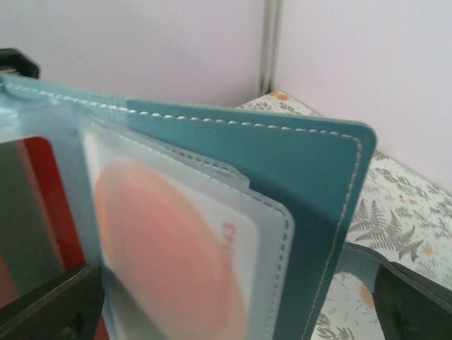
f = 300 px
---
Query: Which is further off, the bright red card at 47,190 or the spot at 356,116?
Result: The spot at 356,116 is more distant.
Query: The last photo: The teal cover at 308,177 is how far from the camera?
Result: About 71 mm.
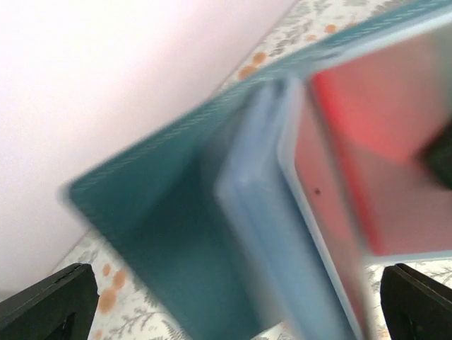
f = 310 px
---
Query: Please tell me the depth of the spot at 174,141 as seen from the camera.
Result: Roughly 96 mm.
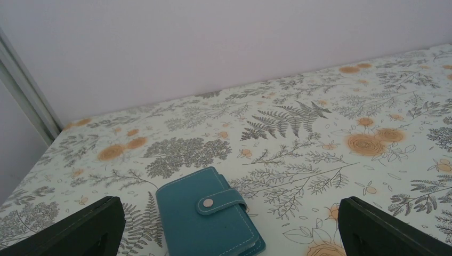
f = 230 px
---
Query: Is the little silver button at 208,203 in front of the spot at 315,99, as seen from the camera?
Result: yes
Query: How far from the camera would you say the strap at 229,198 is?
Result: Approximately 222 mm.
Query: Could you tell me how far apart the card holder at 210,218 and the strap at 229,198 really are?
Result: Roughly 26 mm.
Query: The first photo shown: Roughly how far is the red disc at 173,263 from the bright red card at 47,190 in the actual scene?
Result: About 40 mm apart.
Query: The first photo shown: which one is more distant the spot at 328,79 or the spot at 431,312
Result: The farther one is the spot at 328,79.
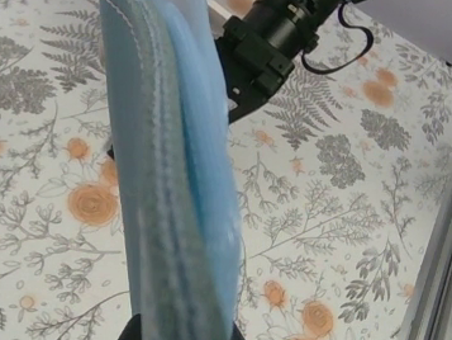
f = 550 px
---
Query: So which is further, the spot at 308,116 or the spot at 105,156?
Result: The spot at 308,116 is further.
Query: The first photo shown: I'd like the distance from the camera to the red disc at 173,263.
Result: Somewhere near 80 mm.
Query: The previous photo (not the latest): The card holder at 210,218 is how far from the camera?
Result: Looks like 208 mm.
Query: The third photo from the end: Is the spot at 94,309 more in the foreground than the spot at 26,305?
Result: no
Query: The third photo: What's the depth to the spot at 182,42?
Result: 443 mm from the camera.
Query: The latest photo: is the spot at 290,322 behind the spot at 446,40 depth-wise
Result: no
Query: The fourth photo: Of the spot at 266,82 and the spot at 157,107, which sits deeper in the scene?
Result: The spot at 266,82 is deeper.
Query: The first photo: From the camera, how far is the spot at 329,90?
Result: Roughly 655 mm.
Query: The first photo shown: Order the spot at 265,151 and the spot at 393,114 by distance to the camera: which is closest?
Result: Going with the spot at 265,151.
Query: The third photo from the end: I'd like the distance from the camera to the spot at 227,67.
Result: 620 mm or so.
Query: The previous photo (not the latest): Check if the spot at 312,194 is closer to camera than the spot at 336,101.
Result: yes
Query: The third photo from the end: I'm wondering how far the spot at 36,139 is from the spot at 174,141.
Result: The distance is about 462 mm.
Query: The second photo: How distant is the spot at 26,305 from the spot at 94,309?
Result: 34 mm
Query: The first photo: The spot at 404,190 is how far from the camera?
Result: It's roughly 539 mm from the lens.
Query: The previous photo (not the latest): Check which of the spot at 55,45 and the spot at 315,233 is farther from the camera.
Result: Looks like the spot at 55,45.
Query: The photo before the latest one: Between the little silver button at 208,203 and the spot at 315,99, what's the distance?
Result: Around 286 mm.
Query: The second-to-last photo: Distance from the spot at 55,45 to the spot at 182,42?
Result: I get 223 mm.
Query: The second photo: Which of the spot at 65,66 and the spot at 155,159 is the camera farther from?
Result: The spot at 65,66, it's more distant.
